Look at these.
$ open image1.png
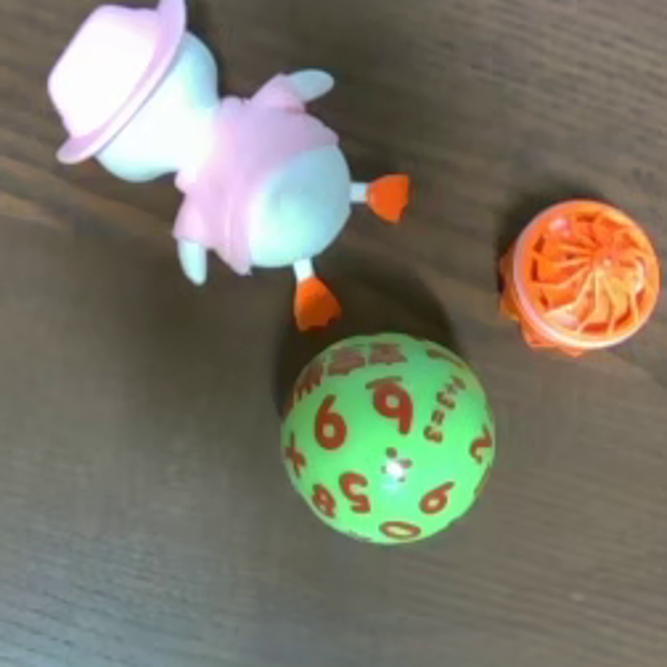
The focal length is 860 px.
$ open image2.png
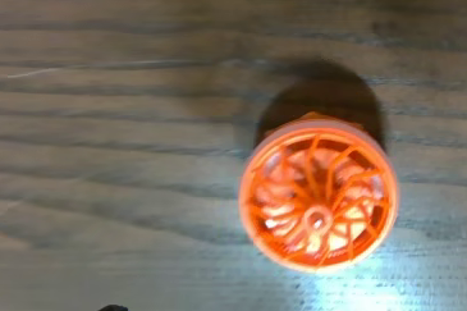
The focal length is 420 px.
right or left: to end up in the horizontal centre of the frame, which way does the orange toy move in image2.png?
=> left
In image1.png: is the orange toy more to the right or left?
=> right
